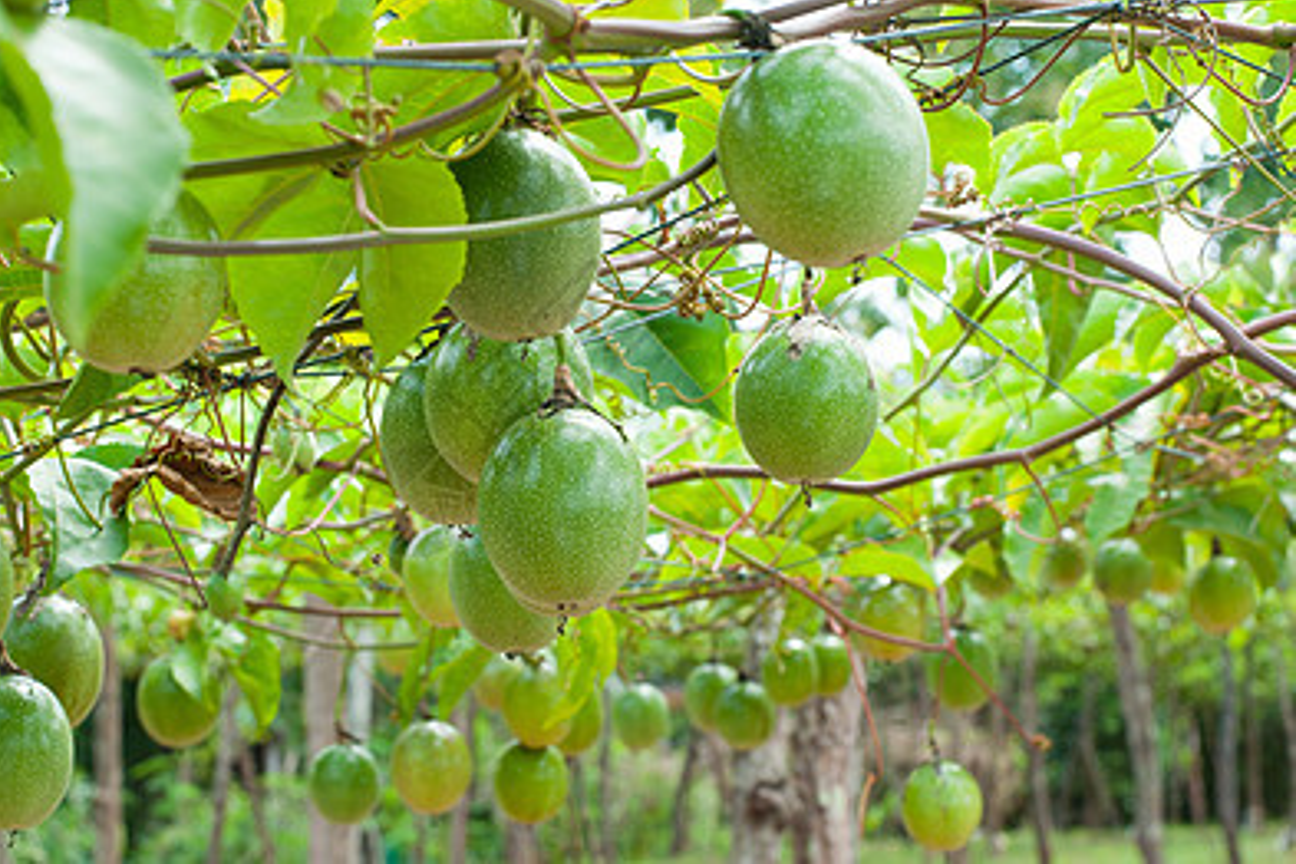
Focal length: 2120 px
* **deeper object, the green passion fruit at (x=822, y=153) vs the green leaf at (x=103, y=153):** The green passion fruit.
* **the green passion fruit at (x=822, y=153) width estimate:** 7 cm.
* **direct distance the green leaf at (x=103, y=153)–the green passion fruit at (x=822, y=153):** 28 cm.
